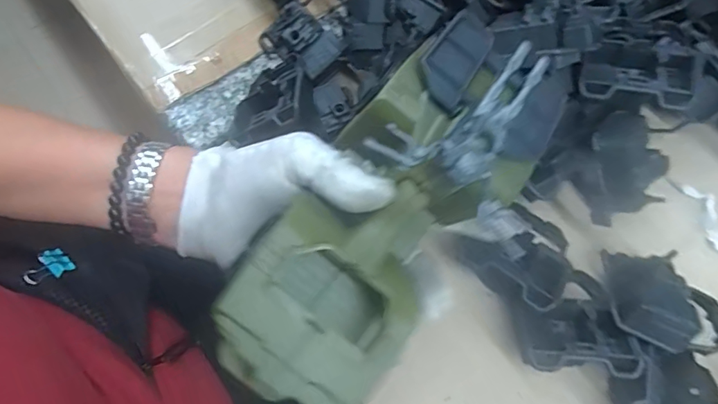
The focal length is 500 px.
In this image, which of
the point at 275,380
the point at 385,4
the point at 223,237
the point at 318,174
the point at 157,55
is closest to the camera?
the point at 275,380

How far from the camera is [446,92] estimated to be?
228 millimetres

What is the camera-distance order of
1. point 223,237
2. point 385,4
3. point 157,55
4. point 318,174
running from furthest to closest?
point 157,55
point 385,4
point 223,237
point 318,174

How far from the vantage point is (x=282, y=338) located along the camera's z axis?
0.703 ft

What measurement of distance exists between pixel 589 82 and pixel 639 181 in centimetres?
7.6

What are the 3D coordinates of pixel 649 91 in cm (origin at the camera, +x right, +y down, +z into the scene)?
(18.8, -7.4, 35.4)

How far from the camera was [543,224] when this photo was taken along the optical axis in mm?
387

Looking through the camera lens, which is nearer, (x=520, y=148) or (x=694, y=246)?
(x=520, y=148)

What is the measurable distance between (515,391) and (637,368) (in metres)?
0.07

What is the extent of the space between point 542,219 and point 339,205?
0.21 metres

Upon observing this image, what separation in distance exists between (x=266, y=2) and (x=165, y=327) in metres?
0.28

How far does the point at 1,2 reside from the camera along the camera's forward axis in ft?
3.82

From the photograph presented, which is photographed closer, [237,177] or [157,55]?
[237,177]

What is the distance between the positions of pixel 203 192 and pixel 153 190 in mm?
32

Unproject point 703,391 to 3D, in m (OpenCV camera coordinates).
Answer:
(0.218, 0.121, 0.362)

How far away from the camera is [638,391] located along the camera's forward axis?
1.096 ft

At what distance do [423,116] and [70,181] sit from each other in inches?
8.10

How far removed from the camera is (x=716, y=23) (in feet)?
1.34

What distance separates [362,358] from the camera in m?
0.23

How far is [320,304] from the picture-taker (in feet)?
0.79

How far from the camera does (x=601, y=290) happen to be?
375 mm

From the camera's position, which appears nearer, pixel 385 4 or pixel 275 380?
pixel 275 380

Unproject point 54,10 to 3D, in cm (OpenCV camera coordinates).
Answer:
(-79.8, -50.2, 119.2)
